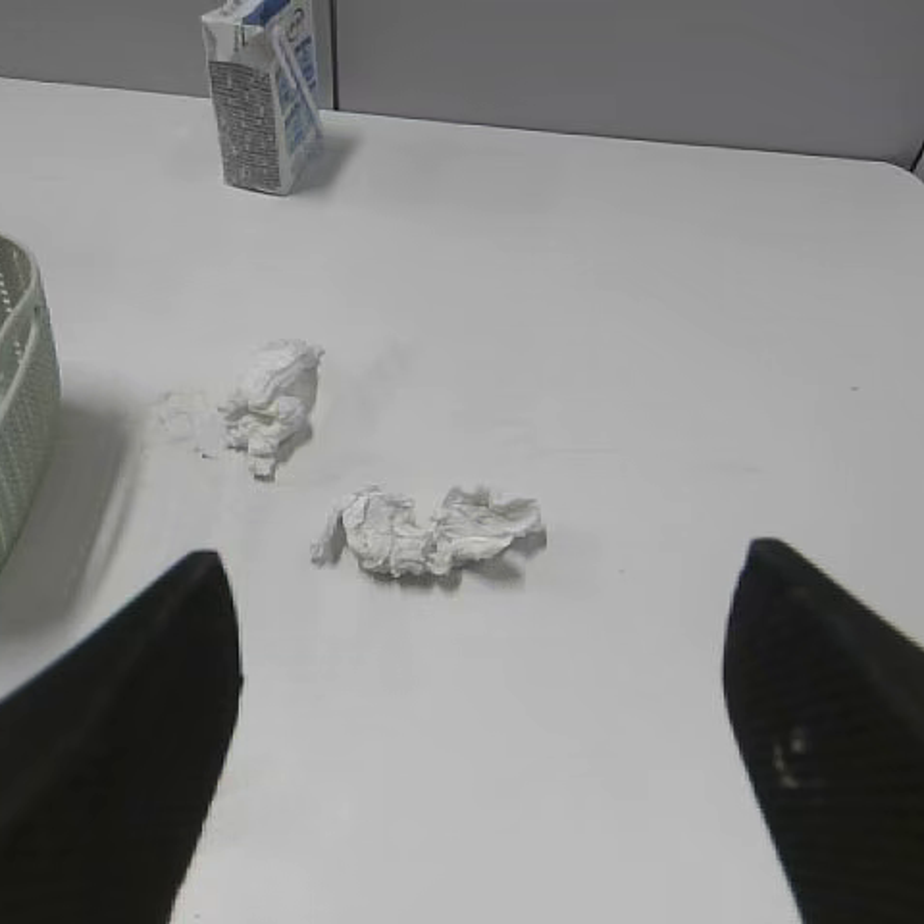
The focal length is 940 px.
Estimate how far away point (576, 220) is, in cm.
57.0
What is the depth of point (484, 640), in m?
0.383
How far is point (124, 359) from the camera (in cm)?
46.8
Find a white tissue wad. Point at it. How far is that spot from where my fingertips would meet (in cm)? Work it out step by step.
Where the fingertips would meet: pixel (489, 624), depth ≈ 12.1 cm
White tissue wad: pixel (476, 524), depth ≈ 41.4 cm
Forward = object depth − fingertip depth = 41.4 − 12.1 = 29.3 cm
Right of the fingertips ≈ -0.9 cm
Down from the fingertips ≈ 1.8 cm
Total distance = √(forward² + right² + down²) = √(29.3² + (-0.9)² + 1.8²) = 29.4 cm
